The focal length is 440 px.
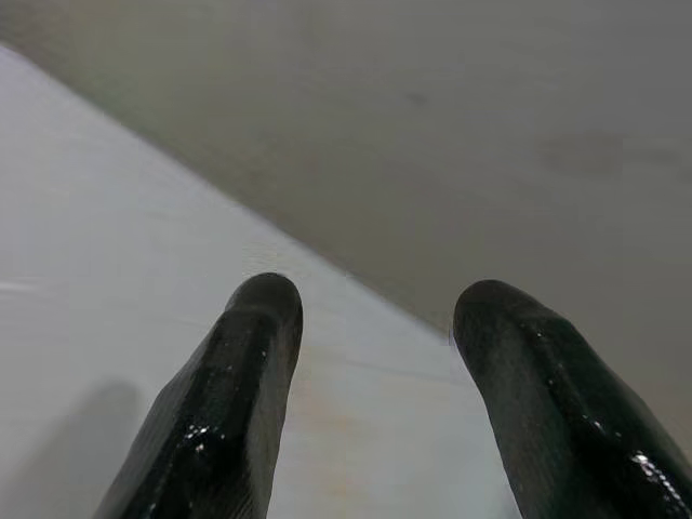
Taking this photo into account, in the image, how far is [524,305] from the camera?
0.084 metres

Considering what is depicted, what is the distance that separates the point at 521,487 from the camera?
7.2 centimetres

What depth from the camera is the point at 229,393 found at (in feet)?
0.201

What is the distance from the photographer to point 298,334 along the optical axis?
0.313ft

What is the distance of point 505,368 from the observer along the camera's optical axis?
0.260 feet

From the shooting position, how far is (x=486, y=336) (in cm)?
8.9

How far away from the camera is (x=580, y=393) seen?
0.062 m

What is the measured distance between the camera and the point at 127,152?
42.3 cm

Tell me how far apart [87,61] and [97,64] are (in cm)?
3.5

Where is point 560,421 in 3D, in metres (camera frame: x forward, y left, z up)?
(0.062, -0.030, -0.023)

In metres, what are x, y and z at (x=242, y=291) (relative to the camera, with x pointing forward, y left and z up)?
(0.092, 0.023, -0.007)

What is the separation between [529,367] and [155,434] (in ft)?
0.186

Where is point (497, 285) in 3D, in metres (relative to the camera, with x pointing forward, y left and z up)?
(0.094, -0.031, -0.006)

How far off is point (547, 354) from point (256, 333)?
1.83 inches

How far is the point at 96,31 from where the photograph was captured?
0.910 metres
